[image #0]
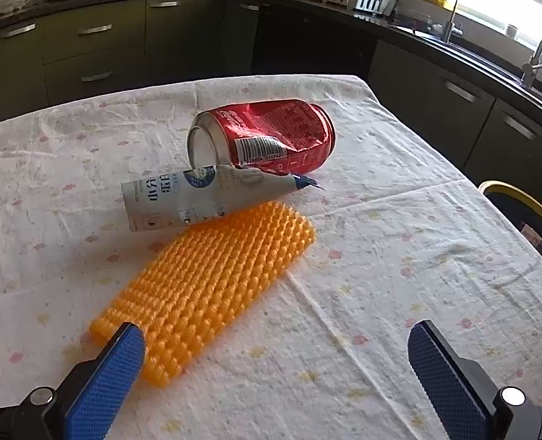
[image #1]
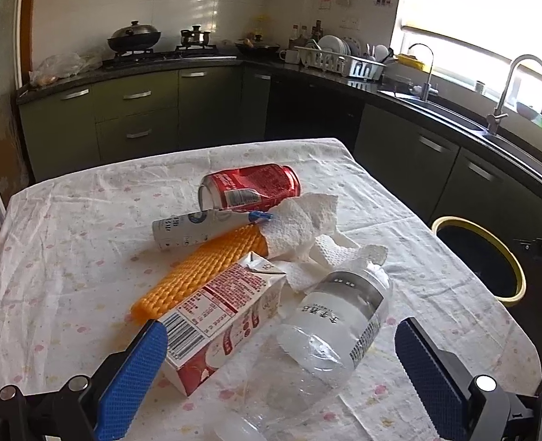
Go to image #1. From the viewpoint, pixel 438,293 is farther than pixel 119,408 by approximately 219 mm.
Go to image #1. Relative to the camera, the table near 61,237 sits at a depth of 290 mm.
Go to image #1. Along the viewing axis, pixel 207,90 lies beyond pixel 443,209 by 648 mm.
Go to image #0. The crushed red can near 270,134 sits 237 mm from the camera.
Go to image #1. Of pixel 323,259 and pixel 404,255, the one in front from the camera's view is pixel 323,259.
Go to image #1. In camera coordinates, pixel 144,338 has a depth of 89 mm.
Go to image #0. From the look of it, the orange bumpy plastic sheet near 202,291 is 158 mm from the camera.
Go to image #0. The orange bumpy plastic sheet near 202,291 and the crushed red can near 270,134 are 130 mm apart.
